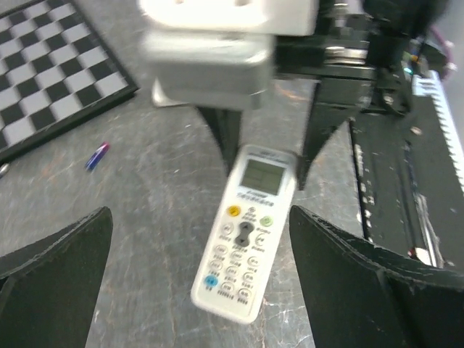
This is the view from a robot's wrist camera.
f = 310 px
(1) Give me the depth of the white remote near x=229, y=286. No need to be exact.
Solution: Maybe 9 inches.
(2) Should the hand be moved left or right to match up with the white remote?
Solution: right
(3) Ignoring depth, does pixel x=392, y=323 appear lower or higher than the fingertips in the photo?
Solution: Pixel x=392, y=323 is lower in the photo.
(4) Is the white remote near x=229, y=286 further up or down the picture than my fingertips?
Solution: In the picture, the white remote near x=229, y=286 appears further down.
